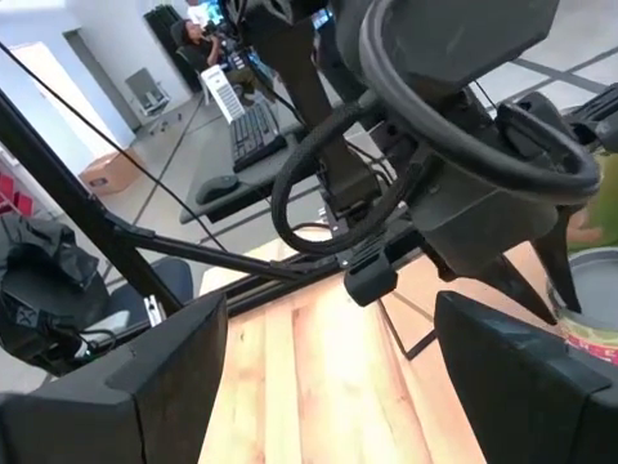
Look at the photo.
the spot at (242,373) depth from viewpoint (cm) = 61.2
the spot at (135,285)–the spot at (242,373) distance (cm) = 22.5
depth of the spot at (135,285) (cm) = 66.2
